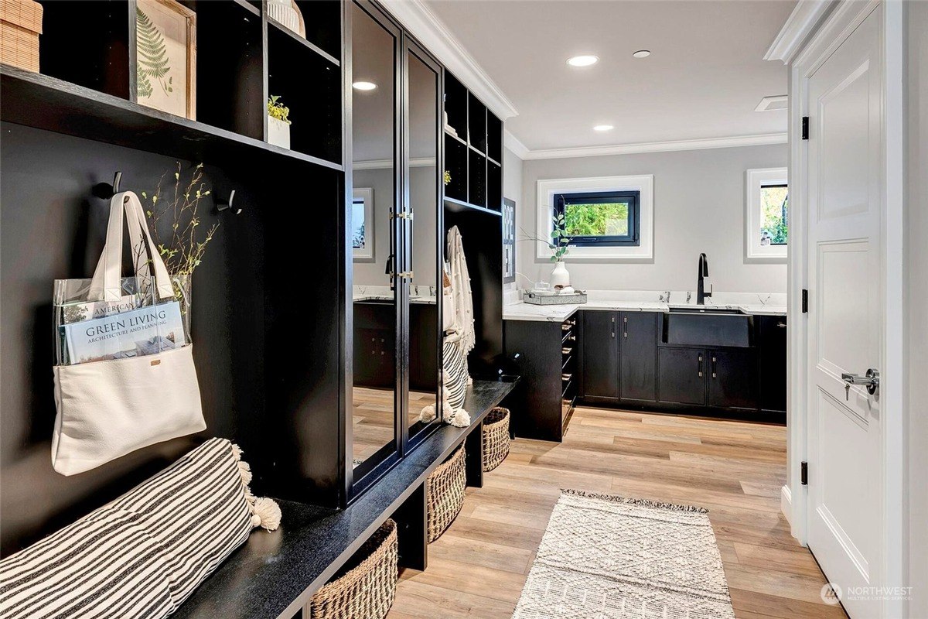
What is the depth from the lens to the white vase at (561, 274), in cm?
503.1
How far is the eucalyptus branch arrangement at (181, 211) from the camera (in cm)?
157.2
